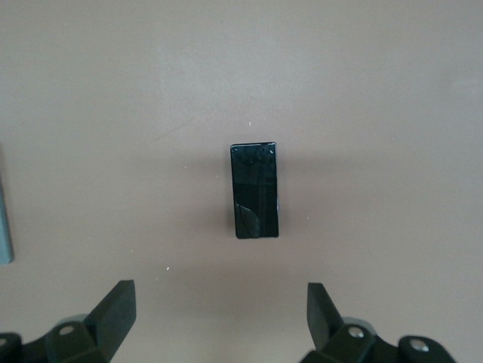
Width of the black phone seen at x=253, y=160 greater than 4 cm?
Yes.
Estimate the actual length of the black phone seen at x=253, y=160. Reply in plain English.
I'd say 15.3 cm.
